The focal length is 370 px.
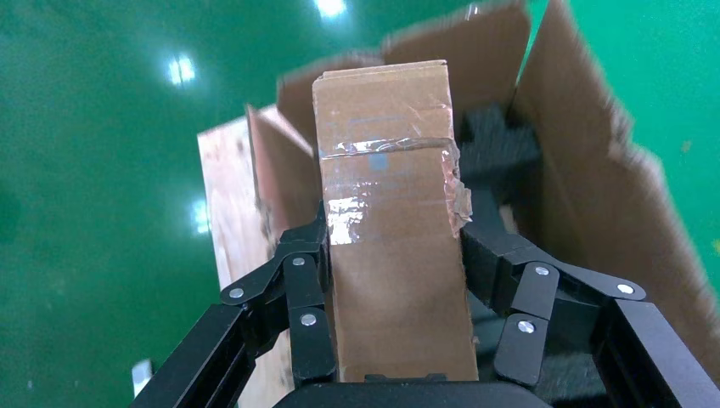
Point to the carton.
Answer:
(611,196)

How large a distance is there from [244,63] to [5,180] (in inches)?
19.29

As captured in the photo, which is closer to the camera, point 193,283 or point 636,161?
point 636,161

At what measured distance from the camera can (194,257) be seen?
559 millimetres

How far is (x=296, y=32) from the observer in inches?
22.44

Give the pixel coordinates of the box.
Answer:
(390, 229)

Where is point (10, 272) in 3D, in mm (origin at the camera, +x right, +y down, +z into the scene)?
(-601, 110, 629)

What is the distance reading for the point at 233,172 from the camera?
55.4 cm

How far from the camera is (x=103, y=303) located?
0.581 m

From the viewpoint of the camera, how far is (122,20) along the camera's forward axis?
2.124 feet

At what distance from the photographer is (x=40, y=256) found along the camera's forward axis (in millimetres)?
619

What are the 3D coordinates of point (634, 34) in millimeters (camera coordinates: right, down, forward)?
(347, -221, 464)

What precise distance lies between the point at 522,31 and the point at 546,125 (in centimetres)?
9.4

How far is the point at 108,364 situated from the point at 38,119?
45.2 centimetres

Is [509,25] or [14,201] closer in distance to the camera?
[509,25]

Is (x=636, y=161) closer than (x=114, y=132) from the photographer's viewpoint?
Yes

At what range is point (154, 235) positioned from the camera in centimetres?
57.7

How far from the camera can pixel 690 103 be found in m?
0.439

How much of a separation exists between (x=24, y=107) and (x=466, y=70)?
30.69 inches
